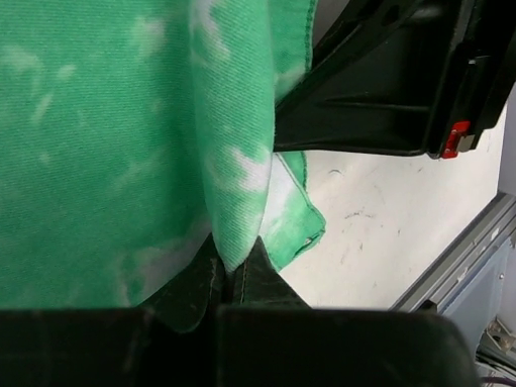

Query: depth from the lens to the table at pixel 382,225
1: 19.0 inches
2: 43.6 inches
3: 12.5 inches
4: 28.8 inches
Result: 3
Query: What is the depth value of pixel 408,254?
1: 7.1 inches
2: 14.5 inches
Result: 2
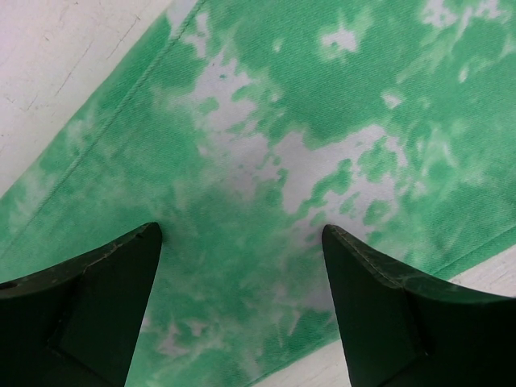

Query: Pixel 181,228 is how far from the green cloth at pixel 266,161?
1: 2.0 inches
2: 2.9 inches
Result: 1
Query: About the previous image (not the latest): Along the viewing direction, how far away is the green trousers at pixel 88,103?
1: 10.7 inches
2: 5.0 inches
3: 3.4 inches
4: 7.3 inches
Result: 2
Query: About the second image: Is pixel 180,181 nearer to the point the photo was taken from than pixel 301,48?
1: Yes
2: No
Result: 2
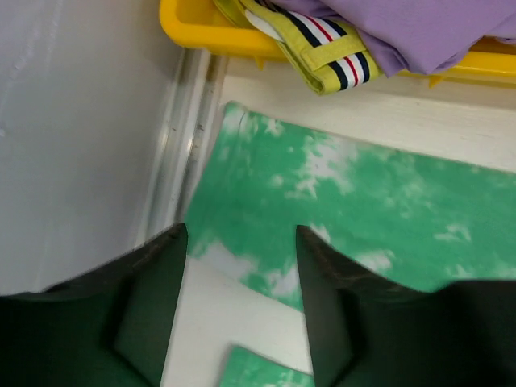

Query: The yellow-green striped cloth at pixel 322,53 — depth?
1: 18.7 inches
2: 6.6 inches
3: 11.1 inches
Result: 2
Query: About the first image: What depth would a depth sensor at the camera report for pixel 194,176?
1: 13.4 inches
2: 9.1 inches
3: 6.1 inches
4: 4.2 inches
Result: 3
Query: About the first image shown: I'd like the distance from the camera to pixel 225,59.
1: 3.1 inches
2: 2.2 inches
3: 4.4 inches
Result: 3
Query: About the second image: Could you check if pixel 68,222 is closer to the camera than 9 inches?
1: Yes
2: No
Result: 1
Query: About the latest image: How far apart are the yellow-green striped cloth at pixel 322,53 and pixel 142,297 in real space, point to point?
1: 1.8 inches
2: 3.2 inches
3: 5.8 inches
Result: 3
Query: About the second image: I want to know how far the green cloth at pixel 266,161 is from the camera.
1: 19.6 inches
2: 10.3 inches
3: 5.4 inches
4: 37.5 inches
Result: 3
